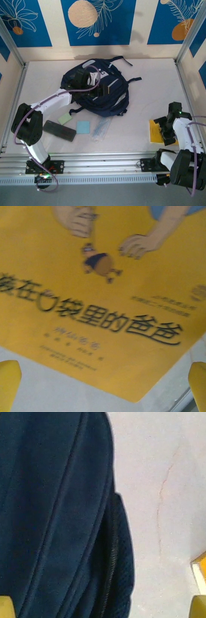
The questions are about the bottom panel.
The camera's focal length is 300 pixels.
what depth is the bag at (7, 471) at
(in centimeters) 18.3cm from the camera.
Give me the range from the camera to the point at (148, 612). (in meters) I'd say 0.332m.
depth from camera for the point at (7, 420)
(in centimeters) It's 18.7cm away.
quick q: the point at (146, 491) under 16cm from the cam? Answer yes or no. no
